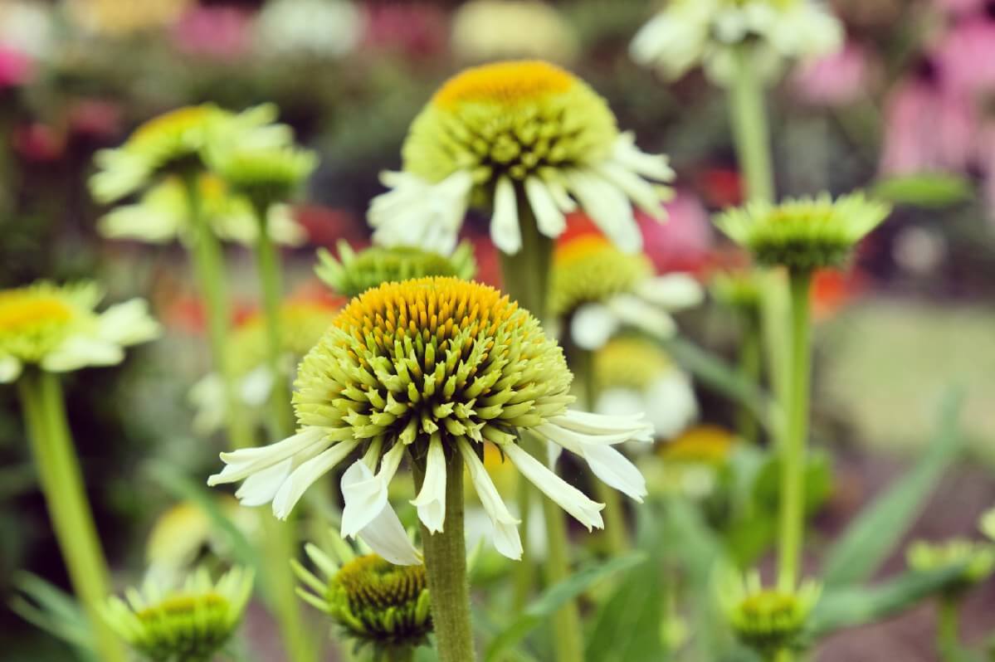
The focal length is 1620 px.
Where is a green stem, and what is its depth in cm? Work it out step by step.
Location: (796, 437)
Edges: (787, 590), (805, 270)
Span in pixels = √((805 - 787)² + (590 - 270)²) = 321 px
True span ≈ 7.9 cm
Depth = focal length · true span / span in pixels = 1620 · 7.9 / 321 = 39.9 cm
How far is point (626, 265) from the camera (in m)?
0.501
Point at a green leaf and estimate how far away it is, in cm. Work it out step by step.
Location: (894, 506)
Edges: (834, 586), (961, 395)
Span in pixels = √((961 - 834)² + (586 - 395)²) = 229 px
True span ≈ 6.6 cm
Depth = focal length · true span / span in pixels = 1620 · 6.6 / 229 = 46.7 cm
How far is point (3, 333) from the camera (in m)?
0.417
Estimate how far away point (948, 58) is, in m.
0.561
